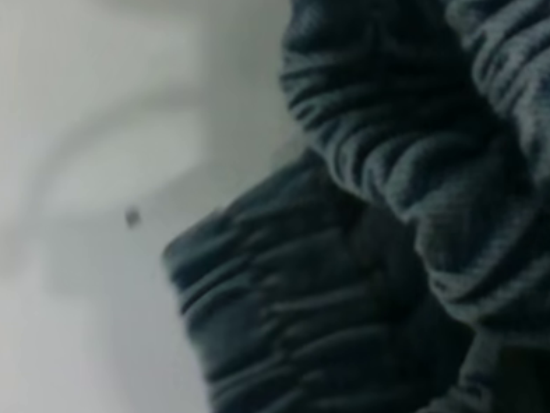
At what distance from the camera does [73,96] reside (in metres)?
0.322

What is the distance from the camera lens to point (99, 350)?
32.6 cm

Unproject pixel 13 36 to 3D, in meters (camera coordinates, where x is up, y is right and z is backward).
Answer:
(0.064, -0.098, -0.321)

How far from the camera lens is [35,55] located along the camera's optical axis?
1.055 ft

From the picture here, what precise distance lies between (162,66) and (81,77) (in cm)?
3.1

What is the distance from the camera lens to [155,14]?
321 millimetres

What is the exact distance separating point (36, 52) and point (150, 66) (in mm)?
43

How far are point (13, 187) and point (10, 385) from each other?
75mm

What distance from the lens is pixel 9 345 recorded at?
1.068 feet

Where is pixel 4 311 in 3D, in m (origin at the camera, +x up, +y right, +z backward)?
(-0.040, -0.102, -0.325)

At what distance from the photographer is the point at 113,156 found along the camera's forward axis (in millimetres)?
323

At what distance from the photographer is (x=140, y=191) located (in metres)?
0.323

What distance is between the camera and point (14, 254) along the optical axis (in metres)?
0.324

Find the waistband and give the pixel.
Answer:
(466,175)
